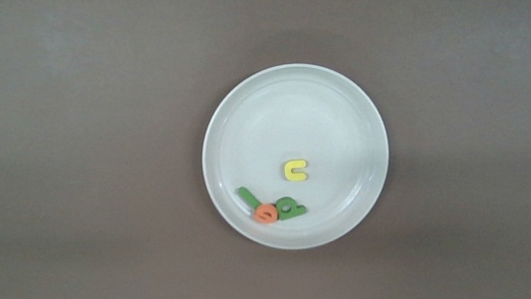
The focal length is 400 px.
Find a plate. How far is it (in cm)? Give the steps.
Position in the image: (292, 113)
Edges: (202, 156), (388, 156)
Size in the image = 388 − 202 = 186 px
True size ≈ 19.7 cm
Depth = focal length × true size / size in the image = 400 × 19.7 / 186 = 42.4 cm
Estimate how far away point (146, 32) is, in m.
0.406
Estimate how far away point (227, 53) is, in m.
0.413
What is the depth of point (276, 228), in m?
0.455
